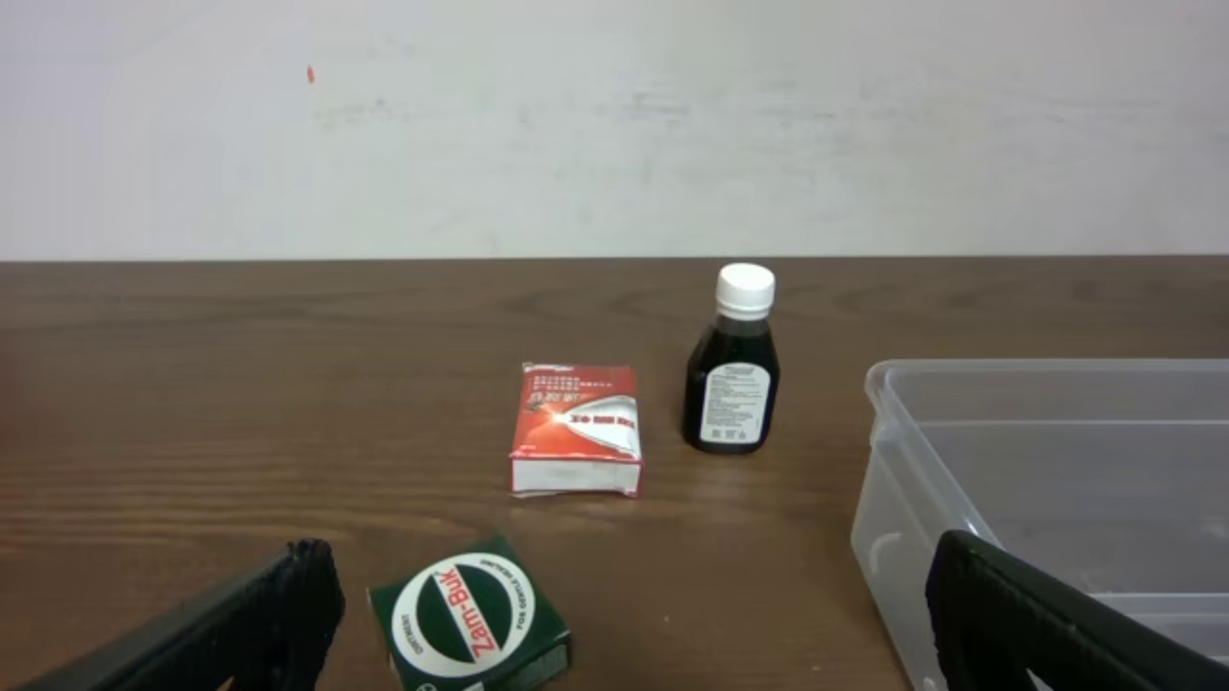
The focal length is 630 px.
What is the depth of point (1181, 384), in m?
0.277
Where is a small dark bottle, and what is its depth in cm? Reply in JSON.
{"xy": [732, 365], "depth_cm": 34.1}
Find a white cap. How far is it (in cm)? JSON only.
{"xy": [744, 279], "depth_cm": 32.7}
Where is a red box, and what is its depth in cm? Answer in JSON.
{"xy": [578, 421], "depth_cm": 34.4}
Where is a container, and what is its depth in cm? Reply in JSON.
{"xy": [1051, 453], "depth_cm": 29.6}
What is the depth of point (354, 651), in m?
0.257
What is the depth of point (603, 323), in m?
0.505
